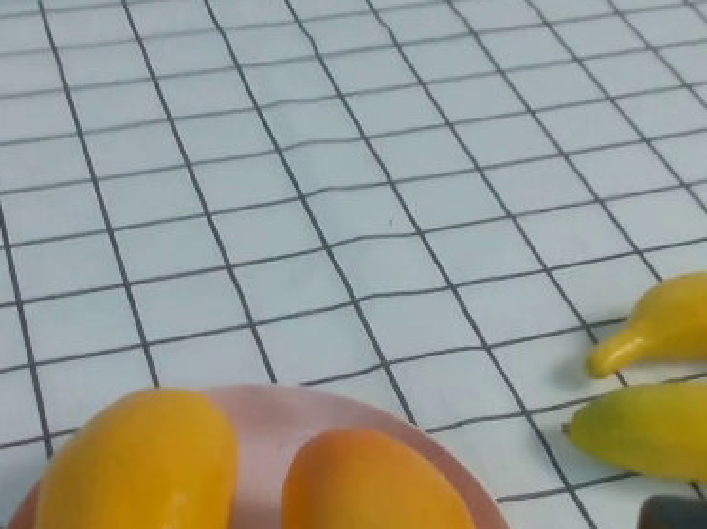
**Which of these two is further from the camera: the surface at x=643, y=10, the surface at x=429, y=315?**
the surface at x=643, y=10

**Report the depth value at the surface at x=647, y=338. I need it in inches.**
about 18.9 inches

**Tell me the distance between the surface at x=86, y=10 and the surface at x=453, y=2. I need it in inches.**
about 8.4 inches

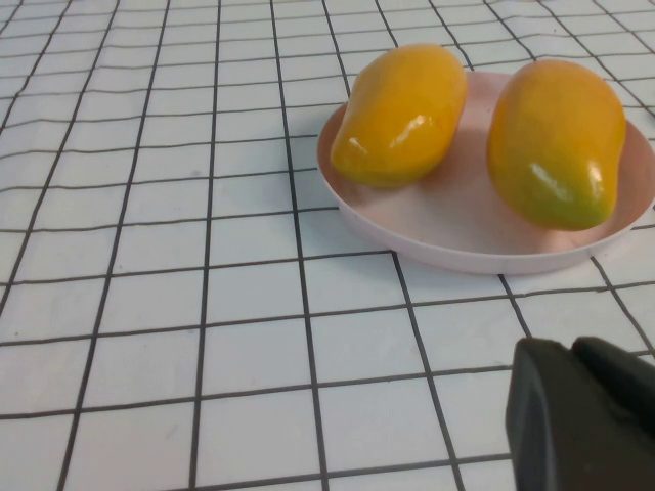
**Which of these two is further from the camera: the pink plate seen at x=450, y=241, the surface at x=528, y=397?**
the pink plate seen at x=450, y=241

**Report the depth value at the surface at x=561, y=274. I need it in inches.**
about 11.8 inches

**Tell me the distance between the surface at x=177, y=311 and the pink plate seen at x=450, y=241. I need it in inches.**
about 5.6 inches

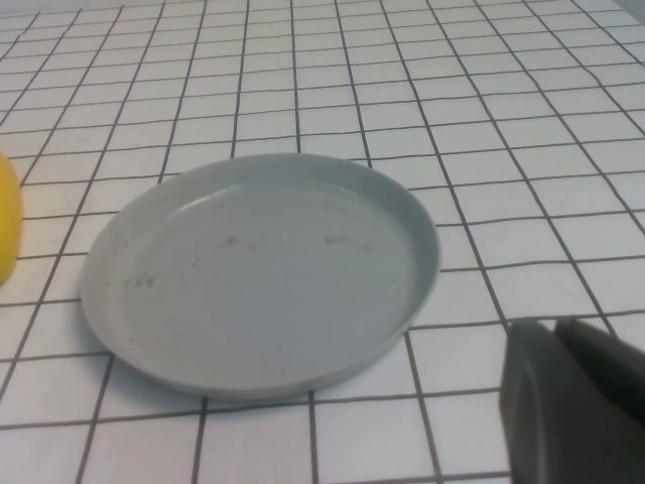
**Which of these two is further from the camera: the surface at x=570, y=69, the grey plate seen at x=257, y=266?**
the surface at x=570, y=69

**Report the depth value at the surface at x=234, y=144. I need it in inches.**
about 17.7 inches

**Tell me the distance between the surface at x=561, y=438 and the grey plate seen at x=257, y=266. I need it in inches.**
about 11.2 inches

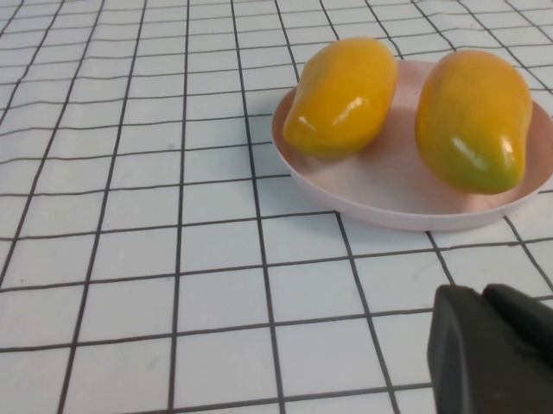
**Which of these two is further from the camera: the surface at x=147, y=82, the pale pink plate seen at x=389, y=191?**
the surface at x=147, y=82

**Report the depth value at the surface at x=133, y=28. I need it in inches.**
about 21.2 inches

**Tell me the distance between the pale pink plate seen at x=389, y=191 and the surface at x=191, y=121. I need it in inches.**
about 6.5 inches

